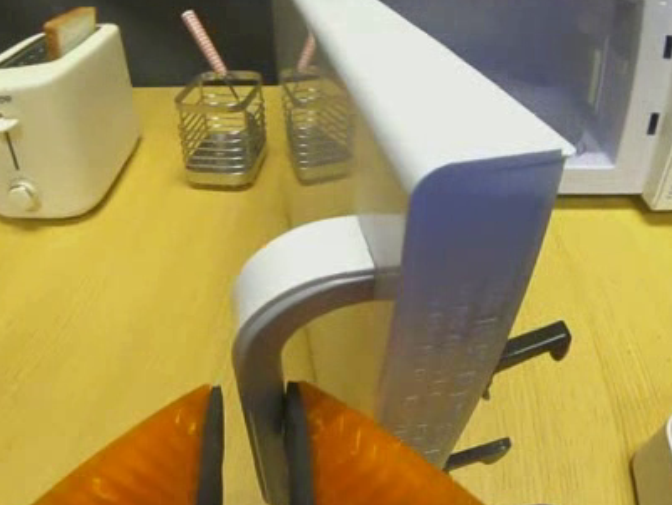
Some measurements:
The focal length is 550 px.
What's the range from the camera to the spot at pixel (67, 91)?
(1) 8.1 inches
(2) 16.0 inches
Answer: 2
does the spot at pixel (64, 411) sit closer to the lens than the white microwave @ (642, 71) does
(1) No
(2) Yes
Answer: 2
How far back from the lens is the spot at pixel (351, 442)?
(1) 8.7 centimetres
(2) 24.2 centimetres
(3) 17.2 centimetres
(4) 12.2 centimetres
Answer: 4
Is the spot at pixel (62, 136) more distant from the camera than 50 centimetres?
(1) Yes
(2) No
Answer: 2
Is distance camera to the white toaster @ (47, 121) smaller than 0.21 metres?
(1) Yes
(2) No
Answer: 2
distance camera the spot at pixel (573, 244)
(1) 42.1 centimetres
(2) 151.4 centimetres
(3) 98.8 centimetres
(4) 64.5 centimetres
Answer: 1
